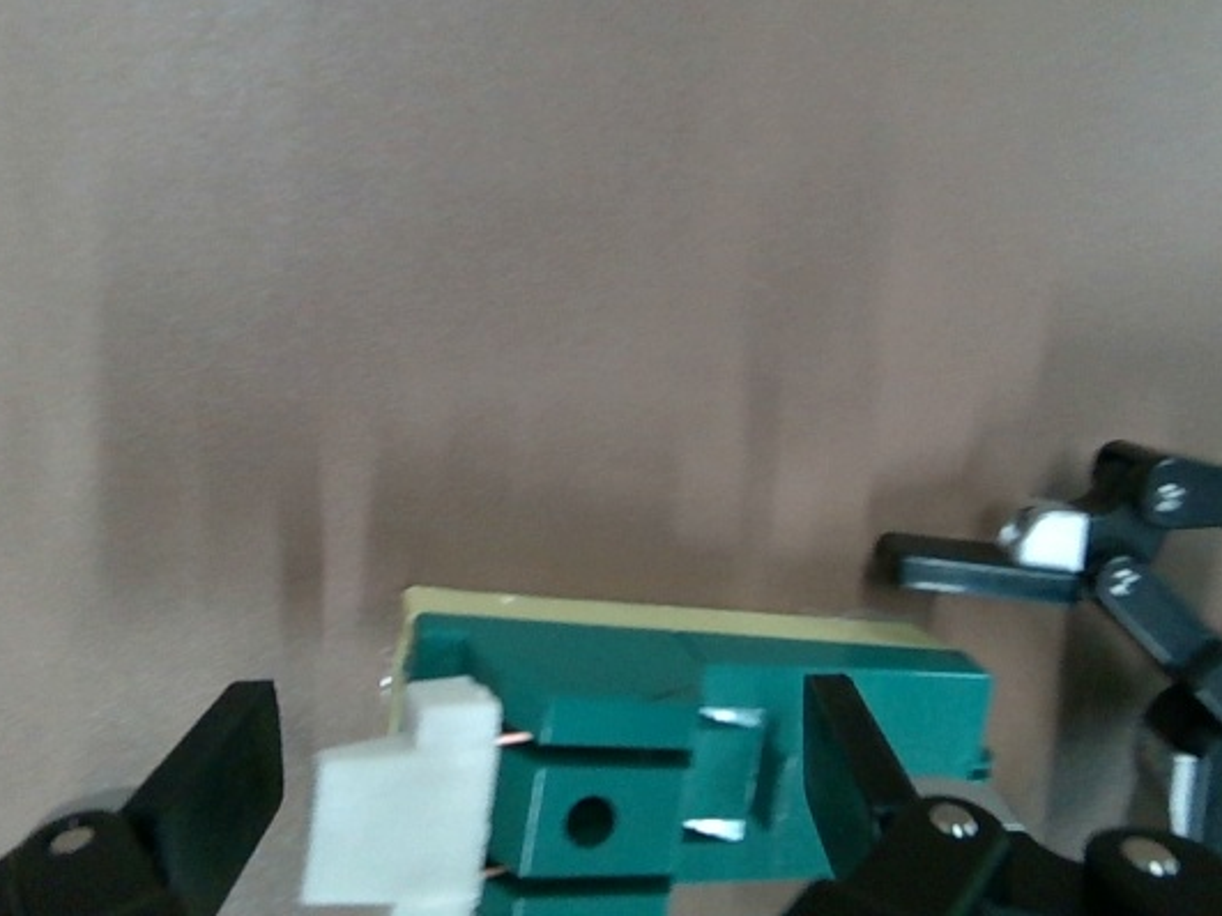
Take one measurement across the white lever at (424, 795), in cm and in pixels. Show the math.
Real size: about 2.6 cm
Edges: (316, 782), (492, 804)
Size in the image = sqrt((492 - 316)^2 + (804 - 782)^2) = 177 px
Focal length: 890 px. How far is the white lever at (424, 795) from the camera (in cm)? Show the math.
Distance from the camera = focal length * real size / size in the image = 890 * 2.6 / 177 = 13.1 cm
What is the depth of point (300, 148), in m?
0.167
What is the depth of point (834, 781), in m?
0.129
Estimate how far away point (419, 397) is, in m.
0.176
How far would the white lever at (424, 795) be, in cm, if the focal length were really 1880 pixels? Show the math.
Distance from the camera = focal length * real size / size in the image = 1880 * 2.6 / 177 = 27.6 cm
